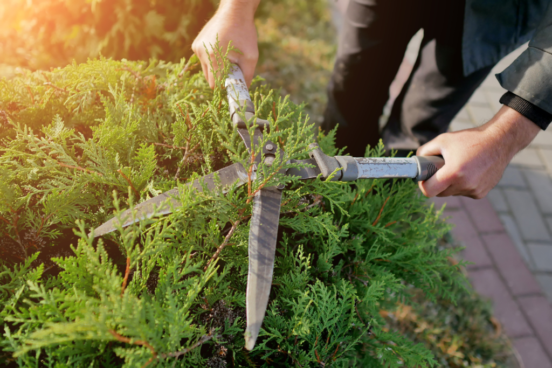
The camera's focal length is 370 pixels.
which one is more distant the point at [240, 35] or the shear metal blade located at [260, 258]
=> As for the point at [240, 35] and the shear metal blade located at [260, 258], the farther away is the point at [240, 35].
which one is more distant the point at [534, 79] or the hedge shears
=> As for the point at [534, 79] and the hedge shears, the farther away is the point at [534, 79].
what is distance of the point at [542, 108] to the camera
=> From where the picture was taken, the point at [542, 108] is about 0.595 meters away.
